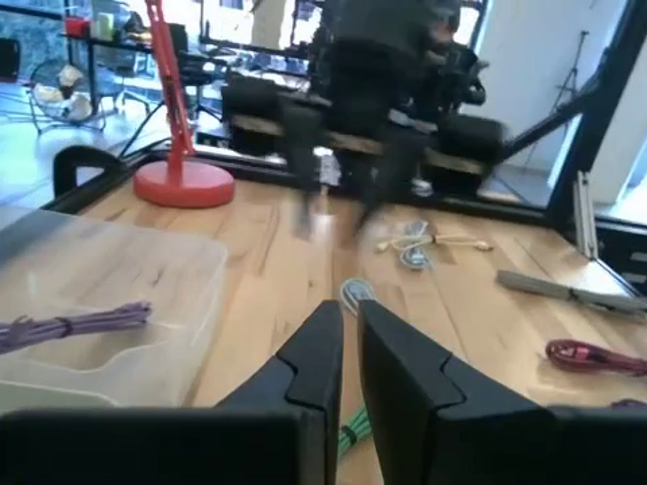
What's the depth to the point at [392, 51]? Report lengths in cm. 27.1 cm.
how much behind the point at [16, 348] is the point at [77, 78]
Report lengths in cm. 343.0 cm.
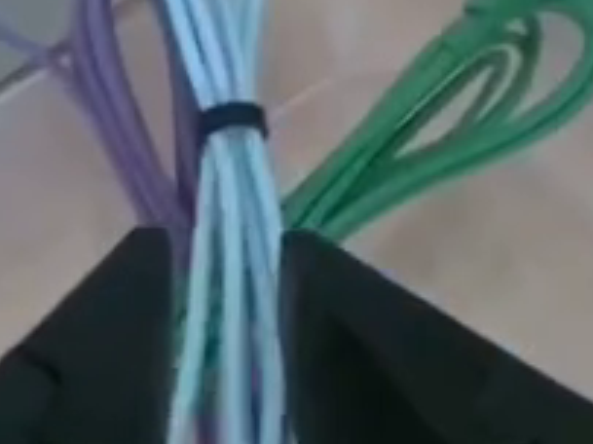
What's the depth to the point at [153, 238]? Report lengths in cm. 10.2 cm.
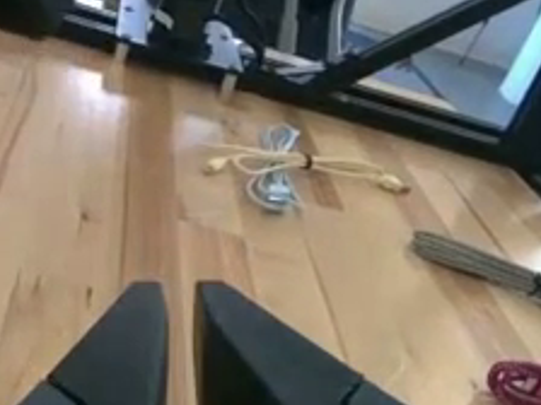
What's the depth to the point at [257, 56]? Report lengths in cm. 78.3 cm.
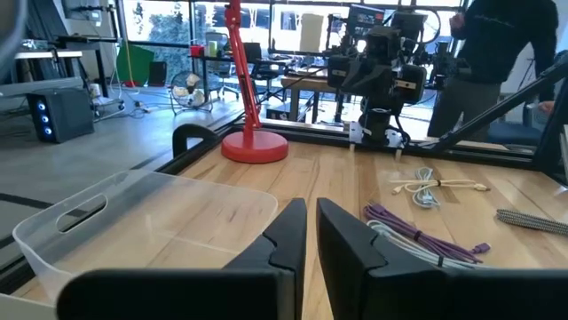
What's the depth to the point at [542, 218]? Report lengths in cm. 42.2 cm.
